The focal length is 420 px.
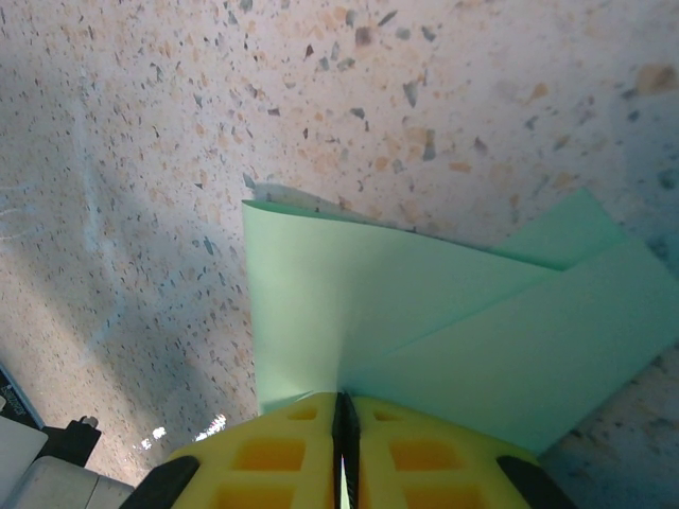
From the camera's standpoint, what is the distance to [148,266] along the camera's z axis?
5.40 inches

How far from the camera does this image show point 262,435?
0.227 feet

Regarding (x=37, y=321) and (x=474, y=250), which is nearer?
(x=474, y=250)

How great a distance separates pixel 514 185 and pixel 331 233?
1.35 inches

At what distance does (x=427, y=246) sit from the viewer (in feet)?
0.224

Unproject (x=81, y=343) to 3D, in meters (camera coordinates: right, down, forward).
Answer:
(-0.133, 0.043, 0.210)

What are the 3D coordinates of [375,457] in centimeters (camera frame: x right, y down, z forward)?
(0.5, 3.0, 6.2)

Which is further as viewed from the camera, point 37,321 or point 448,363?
point 37,321

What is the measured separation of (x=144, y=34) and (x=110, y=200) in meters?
0.061

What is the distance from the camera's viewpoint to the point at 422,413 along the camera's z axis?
0.077 metres

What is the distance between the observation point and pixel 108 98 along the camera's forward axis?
12.3cm

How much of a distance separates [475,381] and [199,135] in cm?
8.2

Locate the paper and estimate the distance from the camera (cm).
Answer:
(424,308), 7.1 cm

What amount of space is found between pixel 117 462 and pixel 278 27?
0.807 feet

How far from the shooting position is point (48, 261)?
0.207 m

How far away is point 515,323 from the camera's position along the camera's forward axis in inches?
2.44

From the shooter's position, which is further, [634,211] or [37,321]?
[37,321]

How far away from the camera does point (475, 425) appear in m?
0.071
